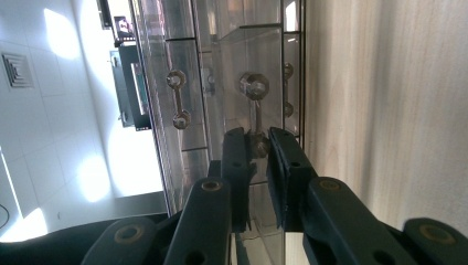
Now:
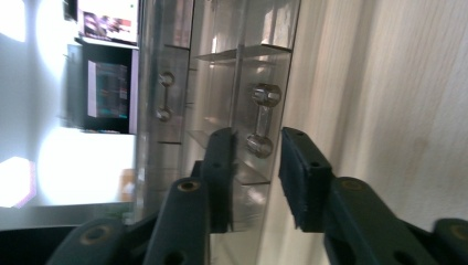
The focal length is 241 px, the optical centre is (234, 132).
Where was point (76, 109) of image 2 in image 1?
[129, 110]
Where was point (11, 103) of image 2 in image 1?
[77, 113]
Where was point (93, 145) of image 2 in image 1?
[148, 140]
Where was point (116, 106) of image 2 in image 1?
hidden
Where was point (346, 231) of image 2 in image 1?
on the gripper
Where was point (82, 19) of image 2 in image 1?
[115, 24]
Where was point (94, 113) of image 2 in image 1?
[143, 111]
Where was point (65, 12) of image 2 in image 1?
[103, 22]
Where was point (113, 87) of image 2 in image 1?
hidden
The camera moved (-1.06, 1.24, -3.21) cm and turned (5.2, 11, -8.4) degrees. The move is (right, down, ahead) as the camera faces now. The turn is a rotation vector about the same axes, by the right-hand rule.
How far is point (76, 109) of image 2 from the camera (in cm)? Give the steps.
Match in image 1: (129, 110)
Lens distortion: small
Corrected for the turn = (129, 110) rotated by (-5.2, -11, 8.4) degrees = (73, 110)
Shift in x = 73 - 76 = -3 px, too small to triangulate
Estimated depth ~ 312.3 cm
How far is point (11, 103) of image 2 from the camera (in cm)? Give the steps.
Match in image 1: (77, 113)
Lens distortion: small
Corrected for the turn = (77, 113) rotated by (-5.2, -11, 8.4) degrees = (6, 104)
Shift in x = 6 - 11 = -5 px, too small to triangulate
Estimated depth ~ 267.2 cm
